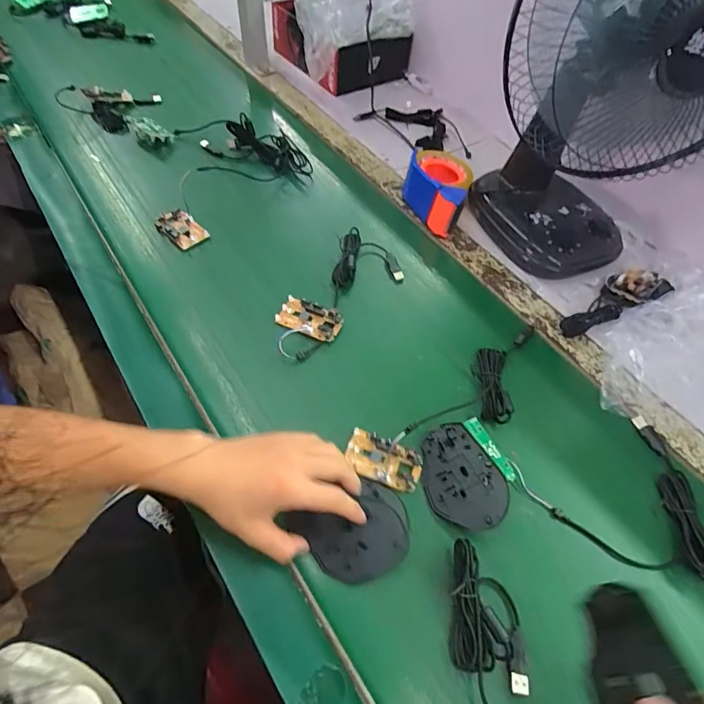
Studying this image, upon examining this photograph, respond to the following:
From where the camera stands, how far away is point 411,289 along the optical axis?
0.635m

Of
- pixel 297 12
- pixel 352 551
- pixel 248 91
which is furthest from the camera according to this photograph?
pixel 248 91

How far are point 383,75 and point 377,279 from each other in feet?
1.975

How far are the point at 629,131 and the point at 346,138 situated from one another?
46.9 cm

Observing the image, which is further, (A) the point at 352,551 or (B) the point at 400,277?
(B) the point at 400,277

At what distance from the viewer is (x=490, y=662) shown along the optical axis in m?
0.374

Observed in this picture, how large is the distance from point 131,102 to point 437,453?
92.1 cm

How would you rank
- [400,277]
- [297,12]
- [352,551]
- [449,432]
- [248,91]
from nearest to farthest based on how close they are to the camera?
1. [352,551]
2. [449,432]
3. [400,277]
4. [297,12]
5. [248,91]

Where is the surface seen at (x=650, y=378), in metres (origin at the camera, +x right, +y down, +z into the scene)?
(0.366, 0.033, 0.551)

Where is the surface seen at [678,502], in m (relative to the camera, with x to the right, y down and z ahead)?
(0.333, 0.154, 0.458)

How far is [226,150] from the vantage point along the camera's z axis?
0.818 metres

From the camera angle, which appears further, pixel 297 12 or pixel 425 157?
pixel 297 12

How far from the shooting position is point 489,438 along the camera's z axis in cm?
48.6

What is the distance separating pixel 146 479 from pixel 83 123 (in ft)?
2.585

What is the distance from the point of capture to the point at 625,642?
0.286m

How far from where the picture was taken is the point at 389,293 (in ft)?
2.063

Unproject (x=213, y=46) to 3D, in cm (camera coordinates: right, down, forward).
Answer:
(-33.7, -74.6, 109.8)

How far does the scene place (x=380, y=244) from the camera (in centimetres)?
67.1

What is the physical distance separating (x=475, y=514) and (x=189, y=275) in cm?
49.5

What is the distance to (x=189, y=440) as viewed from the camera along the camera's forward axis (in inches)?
16.09

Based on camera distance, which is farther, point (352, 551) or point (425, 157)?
point (425, 157)

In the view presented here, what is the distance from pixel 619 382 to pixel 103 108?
1001 mm

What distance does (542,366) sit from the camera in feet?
1.830
